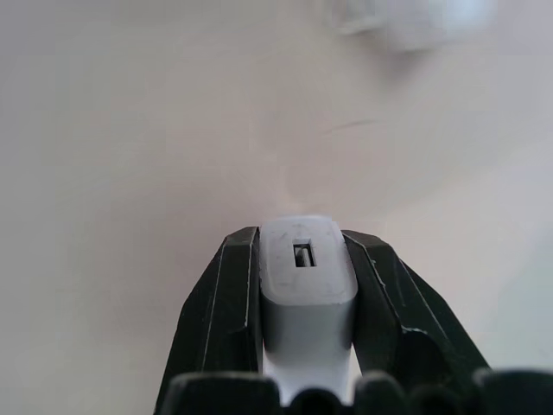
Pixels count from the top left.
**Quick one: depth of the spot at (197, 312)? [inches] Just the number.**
2.5

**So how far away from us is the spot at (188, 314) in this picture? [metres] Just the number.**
0.063

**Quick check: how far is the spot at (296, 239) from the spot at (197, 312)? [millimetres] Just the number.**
33

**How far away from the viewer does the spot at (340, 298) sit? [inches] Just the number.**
2.8

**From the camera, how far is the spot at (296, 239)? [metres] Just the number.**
0.087

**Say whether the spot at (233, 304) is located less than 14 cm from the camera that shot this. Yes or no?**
Yes.

